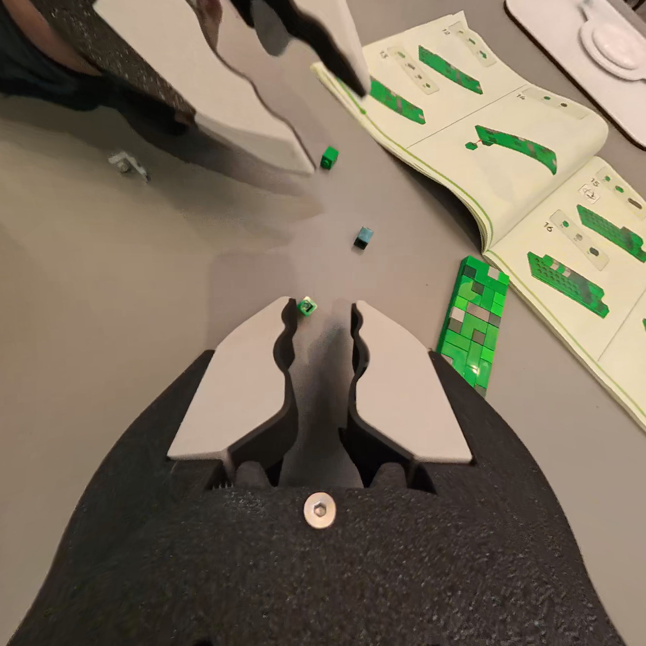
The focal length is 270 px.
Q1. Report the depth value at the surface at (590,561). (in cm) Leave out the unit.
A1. 14.7

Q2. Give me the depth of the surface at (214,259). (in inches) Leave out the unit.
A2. 6.0

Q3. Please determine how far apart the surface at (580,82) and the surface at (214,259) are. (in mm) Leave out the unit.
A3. 394

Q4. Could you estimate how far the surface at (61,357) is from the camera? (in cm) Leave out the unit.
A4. 12.5

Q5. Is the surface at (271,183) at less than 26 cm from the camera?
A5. yes

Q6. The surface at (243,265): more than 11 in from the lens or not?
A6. no

